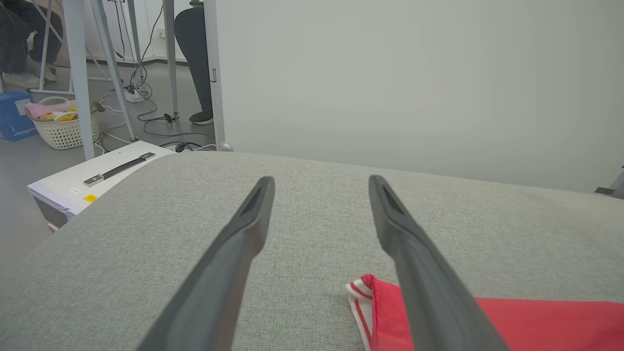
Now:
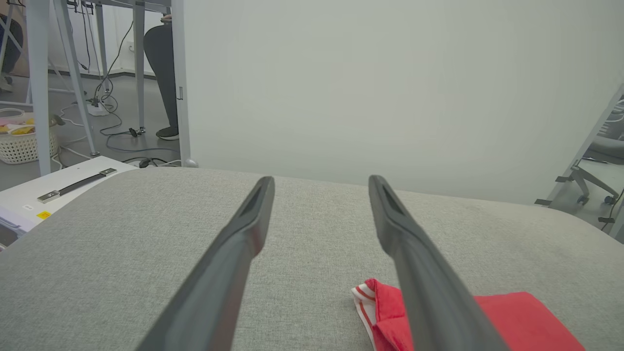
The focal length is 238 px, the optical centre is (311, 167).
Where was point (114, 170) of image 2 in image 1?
[153, 155]
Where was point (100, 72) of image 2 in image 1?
[134, 60]
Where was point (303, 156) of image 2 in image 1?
[341, 139]
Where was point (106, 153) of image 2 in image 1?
[144, 138]
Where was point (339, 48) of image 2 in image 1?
[384, 18]
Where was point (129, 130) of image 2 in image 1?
[164, 116]
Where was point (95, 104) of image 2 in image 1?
[132, 91]
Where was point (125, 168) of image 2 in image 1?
[163, 152]
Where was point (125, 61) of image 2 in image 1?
[156, 48]
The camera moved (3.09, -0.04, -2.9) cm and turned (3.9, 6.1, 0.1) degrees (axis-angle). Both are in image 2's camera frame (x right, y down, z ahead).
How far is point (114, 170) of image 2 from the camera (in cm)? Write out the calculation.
Match in image 1: (153, 155)
Lens distortion: small
Without the rotation = (153, 155) rotated by (-3.9, -6.1, -0.1) degrees = (114, 171)
Shift in y = 171 - 170 = 1 px, too small to triangulate
Estimated depth ≈ 70.9 cm
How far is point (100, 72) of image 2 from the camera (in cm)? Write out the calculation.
Match in image 1: (134, 60)
Lens distortion: too large to triangulate
Estimated depth ≈ 213.0 cm
